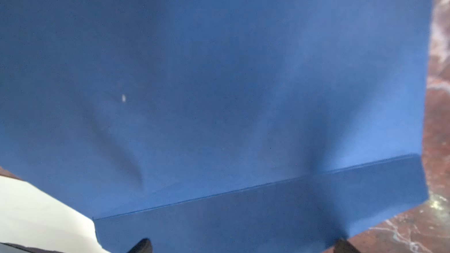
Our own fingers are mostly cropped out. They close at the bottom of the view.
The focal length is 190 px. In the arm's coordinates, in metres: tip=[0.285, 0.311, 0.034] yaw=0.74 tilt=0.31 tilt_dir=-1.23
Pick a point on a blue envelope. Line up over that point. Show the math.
Blue envelope: at (203, 100)
Spot straight below the gripper: (249, 198)
Offset right in the image ≈ -0.020 m
Offset up in the image ≈ 0.059 m
Image right, in the arm's axes = (cos(yaw), sin(yaw)) = (cos(0.74), sin(0.74)) = (0.738, 0.674)
Image up, in the arm's axes = (-sin(yaw), cos(yaw)) = (-0.674, 0.738)
Move = offset right × image right + offset up × image up = -0.020 × (0.738, 0.674) + 0.059 × (-0.674, 0.738) = (-0.055, 0.030) m
New position = tip + move = (0.285, 0.311) + (-0.055, 0.030) = (0.230, 0.341) m
Length of the move = √((-0.055)² + 0.030²) = 0.063 m
Lined up already (within 0.02 m)? 0.063 ≥ 0.02, so no
